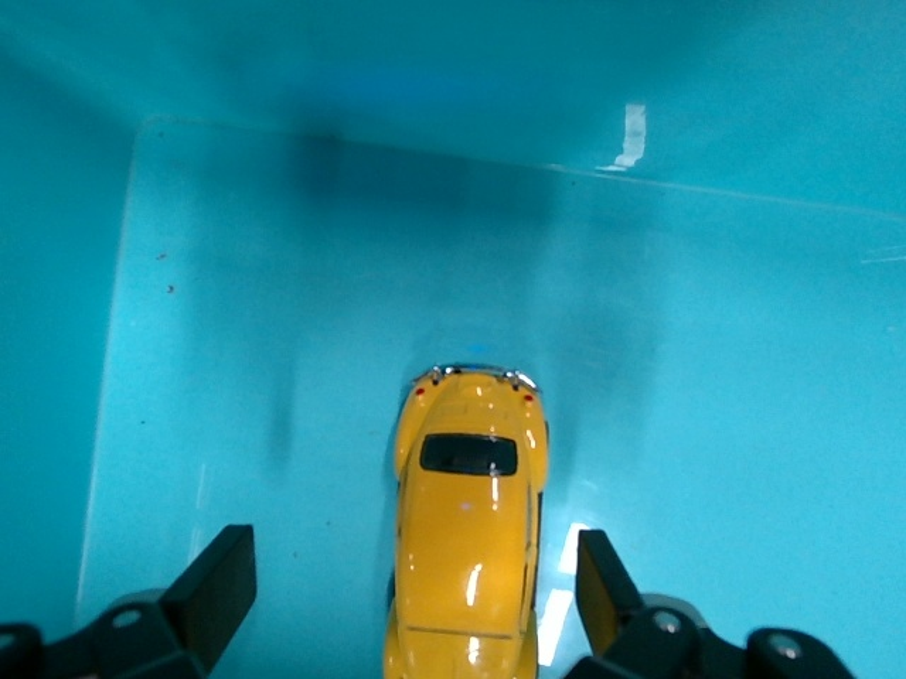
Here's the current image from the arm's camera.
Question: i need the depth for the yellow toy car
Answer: about 15.4 centimeters

